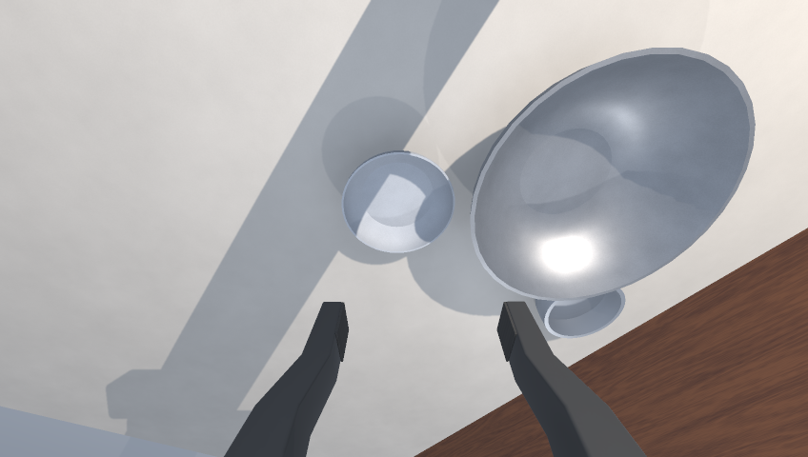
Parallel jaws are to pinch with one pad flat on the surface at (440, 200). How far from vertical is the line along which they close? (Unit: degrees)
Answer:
40
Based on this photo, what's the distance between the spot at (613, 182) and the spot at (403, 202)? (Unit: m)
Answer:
0.177
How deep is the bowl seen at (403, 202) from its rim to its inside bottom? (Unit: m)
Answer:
0.019
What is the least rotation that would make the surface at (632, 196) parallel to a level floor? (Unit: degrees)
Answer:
37
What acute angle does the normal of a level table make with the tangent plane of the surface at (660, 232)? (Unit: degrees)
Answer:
27
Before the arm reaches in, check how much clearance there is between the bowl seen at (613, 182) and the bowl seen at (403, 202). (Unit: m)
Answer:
0.015
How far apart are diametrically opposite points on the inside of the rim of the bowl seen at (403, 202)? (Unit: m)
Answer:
0.084
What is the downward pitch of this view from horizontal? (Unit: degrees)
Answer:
57
